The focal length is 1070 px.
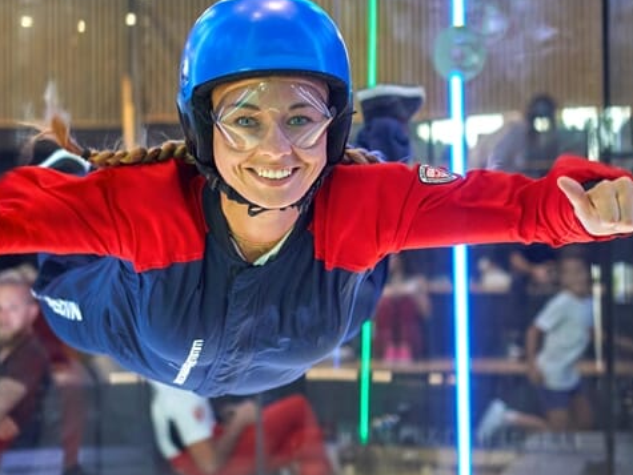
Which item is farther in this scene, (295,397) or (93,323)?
(295,397)

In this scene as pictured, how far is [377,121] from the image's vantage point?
2709mm

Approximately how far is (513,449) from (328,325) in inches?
80.4

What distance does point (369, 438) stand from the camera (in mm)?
3840

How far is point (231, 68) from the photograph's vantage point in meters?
1.70

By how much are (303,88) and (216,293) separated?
1.40 feet

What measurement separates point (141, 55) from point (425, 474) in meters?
1.77

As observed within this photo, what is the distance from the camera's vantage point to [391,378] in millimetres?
3797

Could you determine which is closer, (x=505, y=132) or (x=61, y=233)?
(x=61, y=233)

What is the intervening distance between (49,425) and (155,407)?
36cm

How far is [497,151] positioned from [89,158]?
1.92 metres

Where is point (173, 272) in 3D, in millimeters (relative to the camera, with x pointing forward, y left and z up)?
(1894, 253, -61)

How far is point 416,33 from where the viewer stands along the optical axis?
3657 mm

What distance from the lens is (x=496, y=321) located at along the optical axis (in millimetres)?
3835

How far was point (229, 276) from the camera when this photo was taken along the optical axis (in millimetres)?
1935

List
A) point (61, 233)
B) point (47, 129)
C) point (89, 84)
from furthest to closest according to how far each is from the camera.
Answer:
1. point (89, 84)
2. point (47, 129)
3. point (61, 233)

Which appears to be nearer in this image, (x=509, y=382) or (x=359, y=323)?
(x=359, y=323)

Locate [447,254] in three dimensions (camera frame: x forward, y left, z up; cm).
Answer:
(377, -46, -6)

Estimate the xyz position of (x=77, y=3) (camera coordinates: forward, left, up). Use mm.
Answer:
(3471, 786, 773)

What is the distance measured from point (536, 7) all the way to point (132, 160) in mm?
2145

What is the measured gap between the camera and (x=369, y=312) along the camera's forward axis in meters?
2.46

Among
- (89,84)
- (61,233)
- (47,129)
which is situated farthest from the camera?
(89,84)

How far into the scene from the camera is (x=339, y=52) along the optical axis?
177 centimetres
